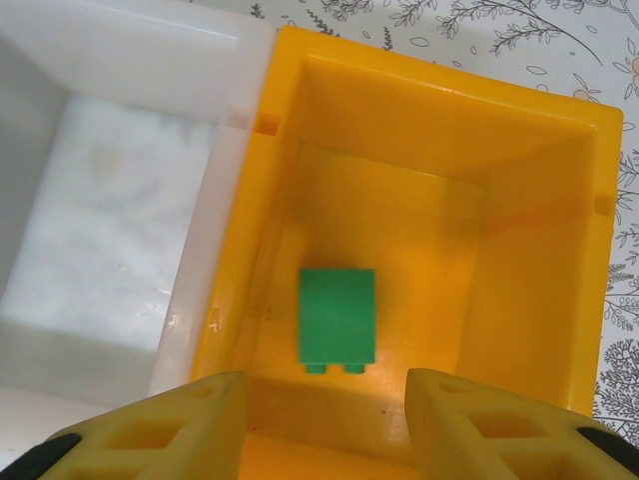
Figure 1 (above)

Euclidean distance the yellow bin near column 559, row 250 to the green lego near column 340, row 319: 0.084 m
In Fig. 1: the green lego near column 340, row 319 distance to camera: 0.155 m
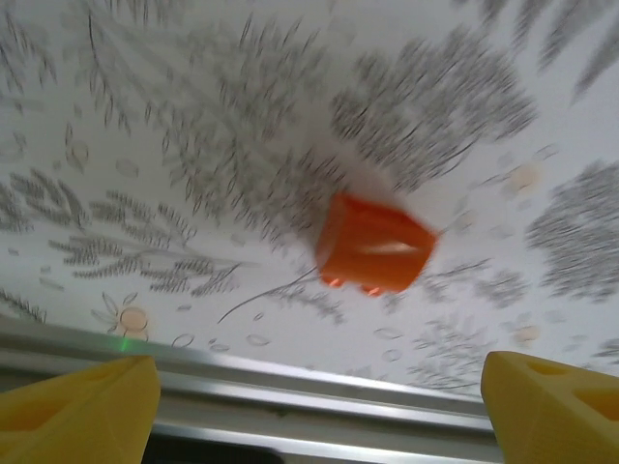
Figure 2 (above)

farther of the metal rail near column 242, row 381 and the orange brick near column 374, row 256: the metal rail
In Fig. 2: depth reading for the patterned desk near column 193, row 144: 0.135 m
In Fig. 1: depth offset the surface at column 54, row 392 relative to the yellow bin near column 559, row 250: 0.044 m
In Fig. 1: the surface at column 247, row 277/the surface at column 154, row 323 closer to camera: the surface at column 247, row 277
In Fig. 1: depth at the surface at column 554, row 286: 0.135 m
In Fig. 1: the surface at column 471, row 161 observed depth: 0.175 m
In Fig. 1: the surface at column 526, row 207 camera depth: 0.162 m
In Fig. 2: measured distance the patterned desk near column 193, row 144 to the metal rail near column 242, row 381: 0.104 m
